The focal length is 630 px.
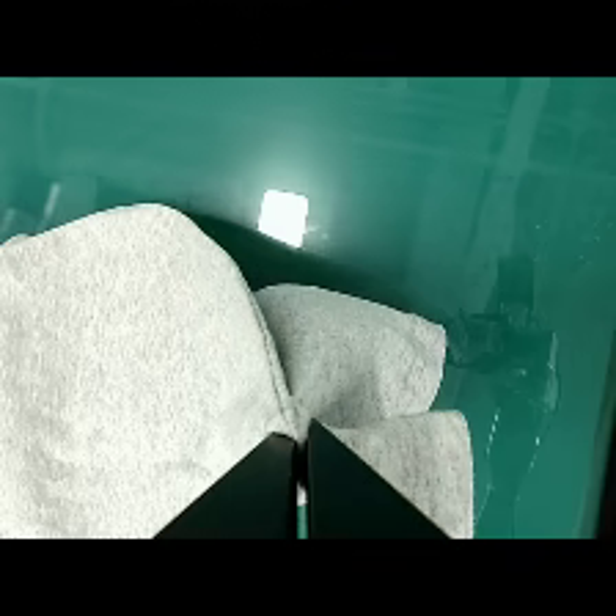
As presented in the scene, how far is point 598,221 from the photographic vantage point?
329 mm

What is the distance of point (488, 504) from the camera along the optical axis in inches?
14.35

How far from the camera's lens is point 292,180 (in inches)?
14.36

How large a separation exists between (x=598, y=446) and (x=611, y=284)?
0.289 ft

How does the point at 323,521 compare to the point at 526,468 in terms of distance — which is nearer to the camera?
the point at 323,521

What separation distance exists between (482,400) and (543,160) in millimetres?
133

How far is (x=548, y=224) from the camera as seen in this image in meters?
0.34

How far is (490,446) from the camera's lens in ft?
1.18

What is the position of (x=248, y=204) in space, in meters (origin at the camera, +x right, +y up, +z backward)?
(-0.011, 0.081, -0.371)

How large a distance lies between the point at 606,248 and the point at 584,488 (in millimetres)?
131

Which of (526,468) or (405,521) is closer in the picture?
(405,521)

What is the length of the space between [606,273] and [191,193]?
0.767 ft

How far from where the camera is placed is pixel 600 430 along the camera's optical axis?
342 mm

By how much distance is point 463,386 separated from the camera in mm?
357

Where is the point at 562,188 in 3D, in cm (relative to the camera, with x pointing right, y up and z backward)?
(15.5, 8.1, -33.2)

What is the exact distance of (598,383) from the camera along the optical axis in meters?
0.34

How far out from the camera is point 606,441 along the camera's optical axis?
34.2 cm

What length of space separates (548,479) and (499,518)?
3.6 centimetres

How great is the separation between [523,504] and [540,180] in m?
0.18

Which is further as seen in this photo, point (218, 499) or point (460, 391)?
point (460, 391)

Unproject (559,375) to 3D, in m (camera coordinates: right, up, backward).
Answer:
(0.159, -0.018, -0.344)
